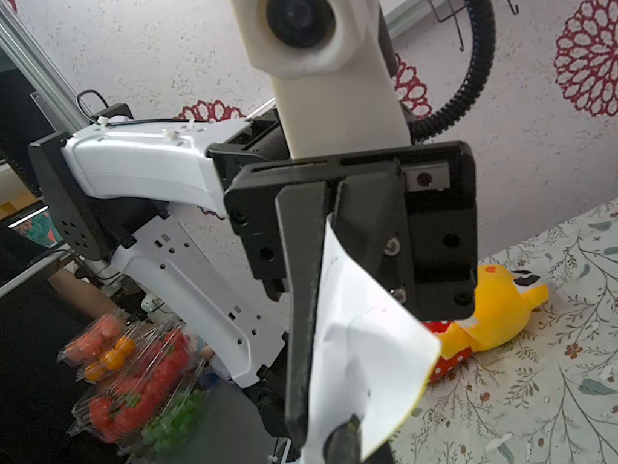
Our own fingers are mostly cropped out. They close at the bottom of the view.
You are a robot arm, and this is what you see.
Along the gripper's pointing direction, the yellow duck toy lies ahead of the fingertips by 319 mm.
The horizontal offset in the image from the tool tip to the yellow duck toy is 165 mm right.
